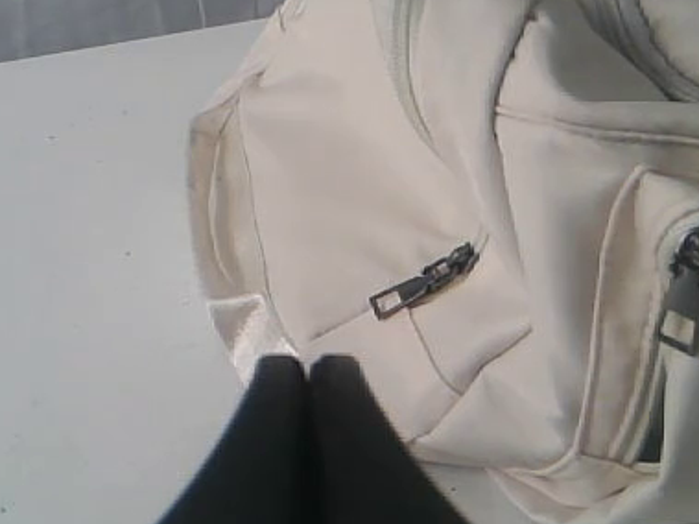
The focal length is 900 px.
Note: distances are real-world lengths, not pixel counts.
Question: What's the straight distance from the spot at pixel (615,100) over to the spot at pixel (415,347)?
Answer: 11.2 centimeters

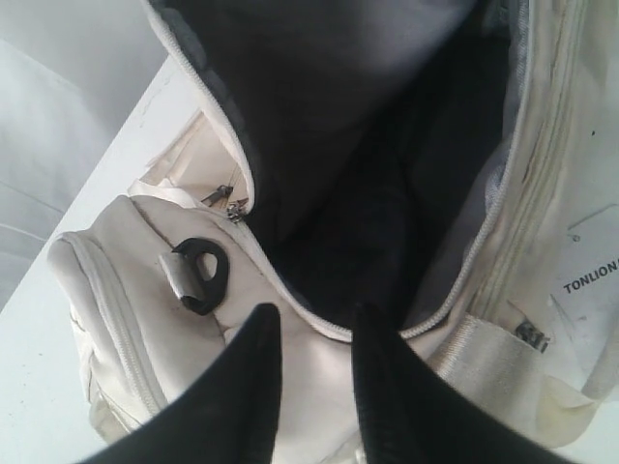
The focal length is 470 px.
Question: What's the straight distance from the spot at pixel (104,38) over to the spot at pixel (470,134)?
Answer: 51.2 centimeters

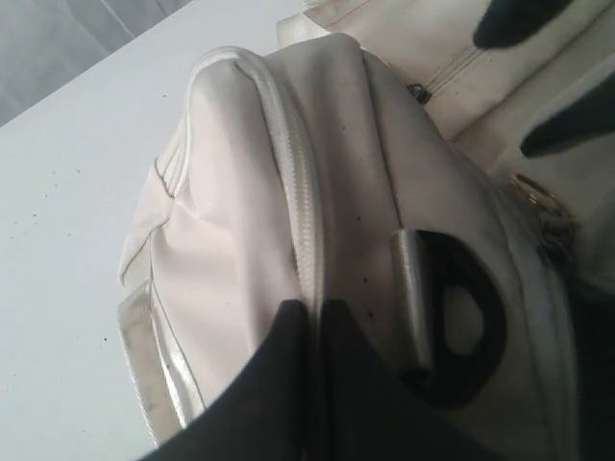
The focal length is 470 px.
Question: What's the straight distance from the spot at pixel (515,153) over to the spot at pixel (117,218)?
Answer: 29.0 centimeters

